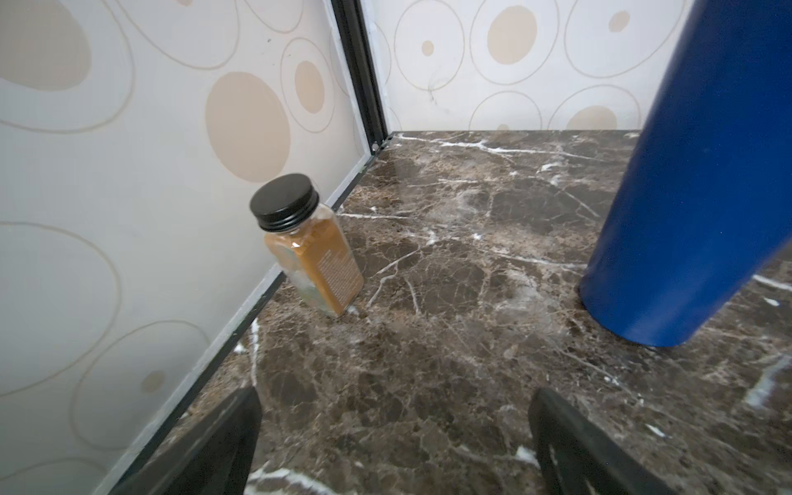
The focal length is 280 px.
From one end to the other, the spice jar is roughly 0.11m.
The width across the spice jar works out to 0.05m.
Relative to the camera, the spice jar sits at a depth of 0.19m.
